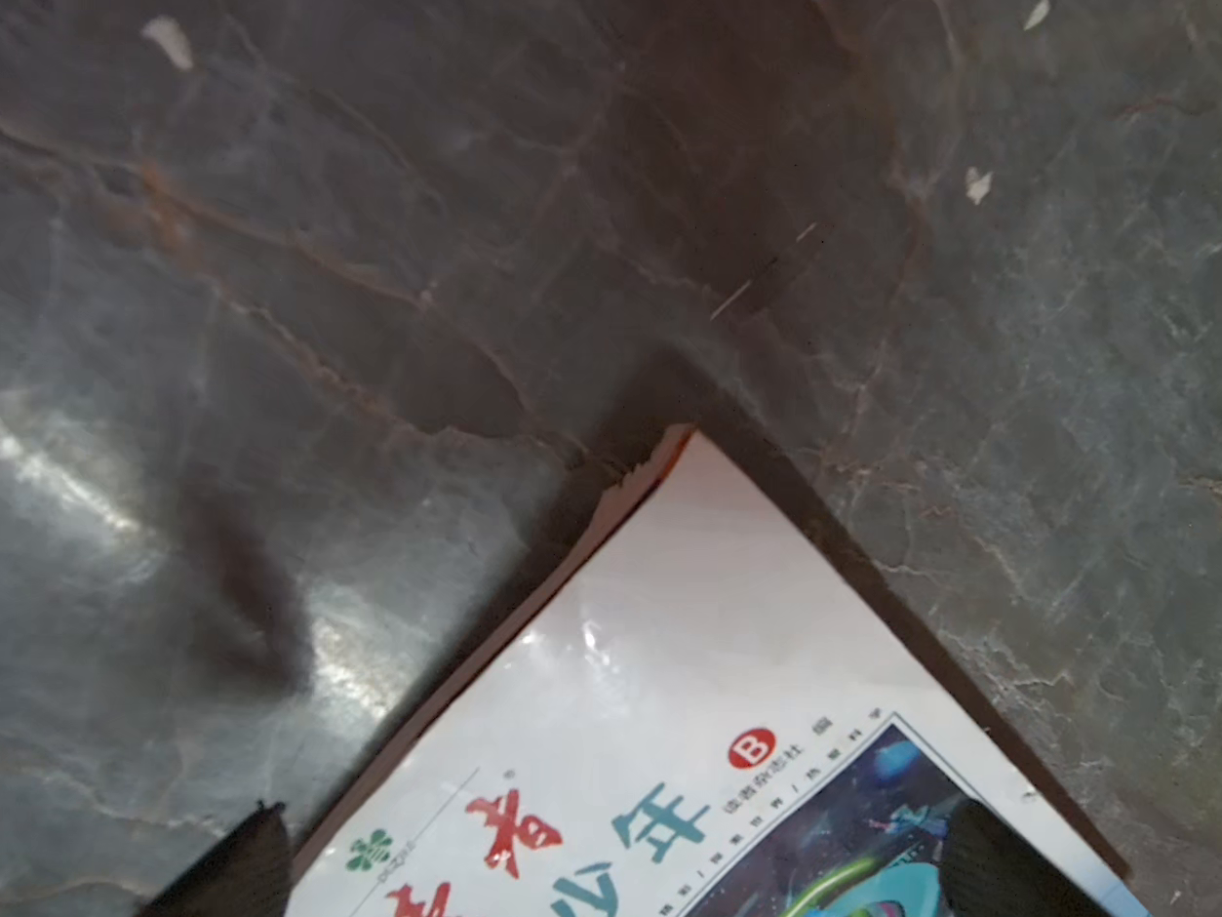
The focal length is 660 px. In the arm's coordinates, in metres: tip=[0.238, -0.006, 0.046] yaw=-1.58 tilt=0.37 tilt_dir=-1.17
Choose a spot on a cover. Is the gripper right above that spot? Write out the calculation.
Cover: at (634, 866)
Spot straight below the gripper: (554, 708)
Gap right in the picture ~ 0.017 m
Gap up in the picture ~ -0.045 m
Picture right, in the arm's axes = (cos(yaw), sin(yaw)) = (cos(-1.58), sin(-1.58)) = (-0.009, -1.000)
Picture up, in the arm's axes = (-sin(yaw), cos(yaw)) = (1.000, -0.009)
Move = gap right * picture right + gap up * picture up = 0.017 * (-0.009, -1.000) + (-0.045) * (1.000, -0.009) = (-0.045, -0.017) m
Goal = tip + move = (0.238, -0.006) + (-0.045, -0.017) = (0.193, -0.023) m
Distance to move = sqrt((-0.045)**2 + (-0.017)**2) = 0.048 m
Lined up (within 0.02 m)? 0.048 >= 0.02, so no
